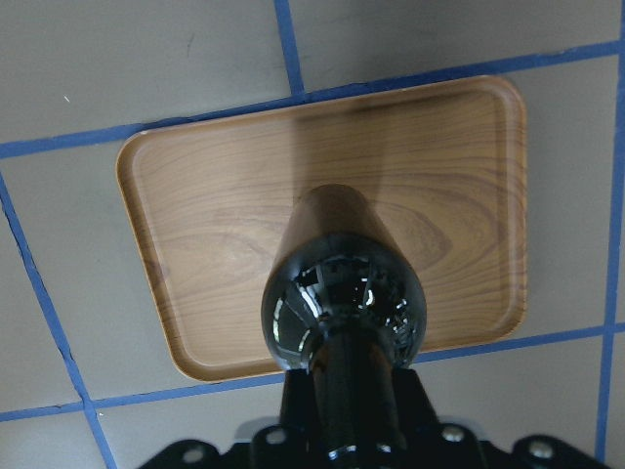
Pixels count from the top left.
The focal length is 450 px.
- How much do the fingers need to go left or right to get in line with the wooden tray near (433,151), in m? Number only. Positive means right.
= +0.078
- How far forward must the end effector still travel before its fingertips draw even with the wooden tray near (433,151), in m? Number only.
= 0.197
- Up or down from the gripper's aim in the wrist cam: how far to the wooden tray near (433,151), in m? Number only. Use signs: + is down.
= -0.102
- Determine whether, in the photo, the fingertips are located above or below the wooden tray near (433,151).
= below
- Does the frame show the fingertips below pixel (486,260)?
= yes
